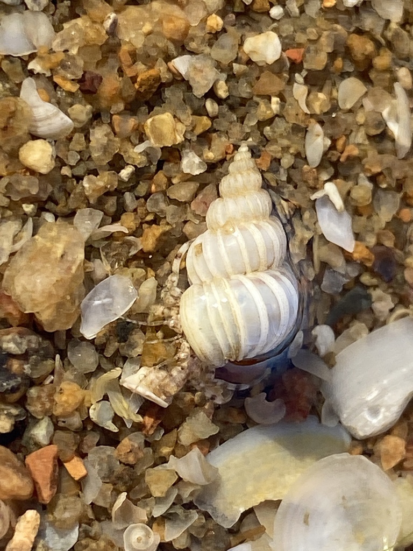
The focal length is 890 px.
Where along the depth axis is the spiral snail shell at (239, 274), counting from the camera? 7.6 cm
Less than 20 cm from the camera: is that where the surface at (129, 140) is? yes
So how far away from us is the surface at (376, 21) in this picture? 8.1 cm
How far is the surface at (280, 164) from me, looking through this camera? 8.1 cm
